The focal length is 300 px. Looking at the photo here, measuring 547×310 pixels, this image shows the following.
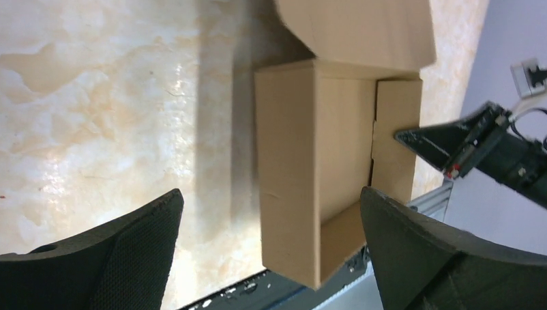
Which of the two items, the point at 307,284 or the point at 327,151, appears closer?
the point at 307,284

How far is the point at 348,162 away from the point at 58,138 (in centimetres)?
32.3

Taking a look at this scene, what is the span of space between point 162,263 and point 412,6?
15.59 inches

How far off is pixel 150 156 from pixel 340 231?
0.751 feet

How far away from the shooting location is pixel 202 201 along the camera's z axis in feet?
0.972

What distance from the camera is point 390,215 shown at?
10.9 centimetres

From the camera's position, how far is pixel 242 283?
1.205 ft

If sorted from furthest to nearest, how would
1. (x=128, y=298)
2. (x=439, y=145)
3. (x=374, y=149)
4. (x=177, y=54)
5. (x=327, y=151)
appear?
(x=374, y=149), (x=439, y=145), (x=327, y=151), (x=177, y=54), (x=128, y=298)

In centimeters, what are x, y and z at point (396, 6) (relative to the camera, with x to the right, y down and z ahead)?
(13.6, -16.4, 32.5)

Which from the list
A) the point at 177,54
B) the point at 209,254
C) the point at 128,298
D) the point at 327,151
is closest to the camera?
the point at 128,298

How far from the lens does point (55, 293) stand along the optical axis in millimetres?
61

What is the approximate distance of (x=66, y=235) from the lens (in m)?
0.224

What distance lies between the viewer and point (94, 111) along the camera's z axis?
0.215 m

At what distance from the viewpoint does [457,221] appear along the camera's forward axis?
797mm

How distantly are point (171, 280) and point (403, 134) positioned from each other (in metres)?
0.349

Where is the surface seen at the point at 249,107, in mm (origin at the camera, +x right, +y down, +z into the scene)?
(-25, -48, 302)

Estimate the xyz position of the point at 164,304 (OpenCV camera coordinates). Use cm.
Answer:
(-11.2, 15.4, 30.0)

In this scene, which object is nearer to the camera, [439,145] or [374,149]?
[439,145]

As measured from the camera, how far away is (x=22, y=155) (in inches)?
7.66

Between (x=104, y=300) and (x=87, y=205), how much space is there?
18.1 centimetres

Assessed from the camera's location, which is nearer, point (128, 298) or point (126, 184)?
point (128, 298)

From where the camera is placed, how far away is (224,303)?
0.353 metres

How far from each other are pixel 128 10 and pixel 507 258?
24.9cm
